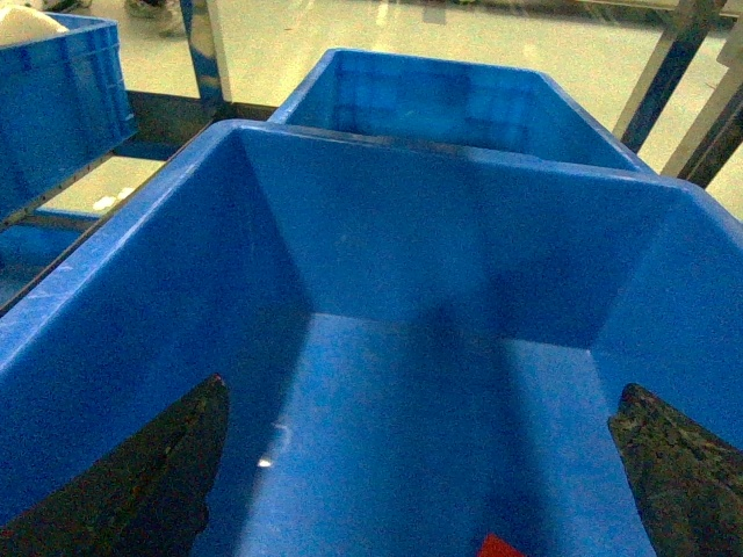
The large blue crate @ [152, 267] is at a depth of 0.238 metres.
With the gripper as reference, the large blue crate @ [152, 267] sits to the left.
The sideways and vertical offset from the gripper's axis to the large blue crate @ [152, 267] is 0.129 metres to the left and 0.039 metres down.
